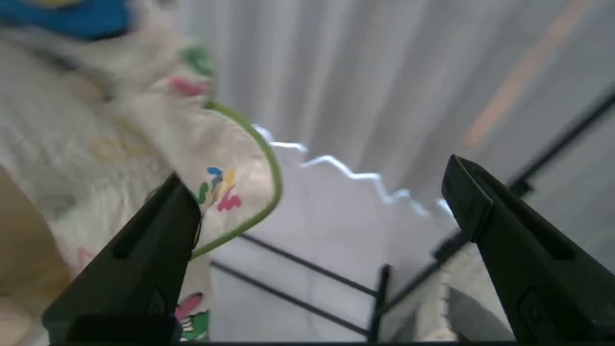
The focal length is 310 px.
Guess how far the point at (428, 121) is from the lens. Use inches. around 45 in
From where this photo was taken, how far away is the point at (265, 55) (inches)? around 48 in
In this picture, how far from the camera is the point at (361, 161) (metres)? around 1.40 m
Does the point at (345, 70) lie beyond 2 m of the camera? nope
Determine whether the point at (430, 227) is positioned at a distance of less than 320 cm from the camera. yep
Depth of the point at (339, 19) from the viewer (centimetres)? around 102 cm
